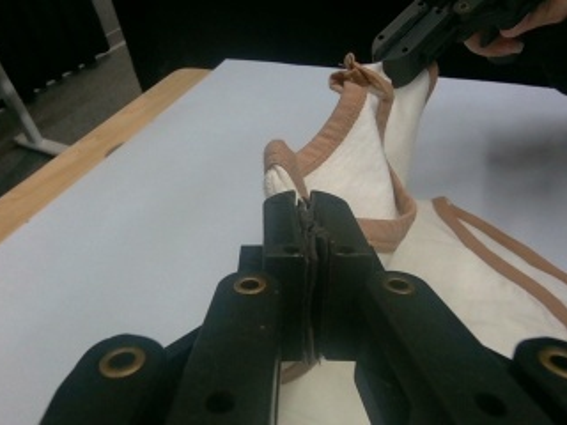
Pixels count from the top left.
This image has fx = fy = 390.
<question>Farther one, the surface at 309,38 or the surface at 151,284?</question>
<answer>the surface at 309,38</answer>
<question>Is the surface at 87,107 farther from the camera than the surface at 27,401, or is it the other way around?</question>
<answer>the surface at 87,107</answer>
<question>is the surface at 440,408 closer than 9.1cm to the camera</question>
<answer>yep</answer>
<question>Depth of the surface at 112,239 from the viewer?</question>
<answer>roughly 33.6cm</answer>
